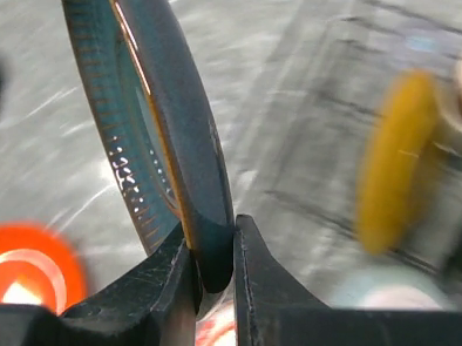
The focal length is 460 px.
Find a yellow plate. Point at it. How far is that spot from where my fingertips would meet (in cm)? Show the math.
Where the fingertips would meet: at (216, 226), depth ≈ 14.9 cm
Yellow plate: at (396, 182), depth ≈ 31.4 cm
Forward = object depth − fingertip depth = 31.4 − 14.9 = 16.5 cm
Right of the fingertips ≈ 11.7 cm
Down from the fingertips ≈ -0.9 cm
Straight-line distance = √(forward² + right² + down²) = √(16.5² + 11.7² + (-0.9)²) = 20.2 cm
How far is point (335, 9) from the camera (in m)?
0.492
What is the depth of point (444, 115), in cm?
37.7
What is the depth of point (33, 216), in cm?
46.2
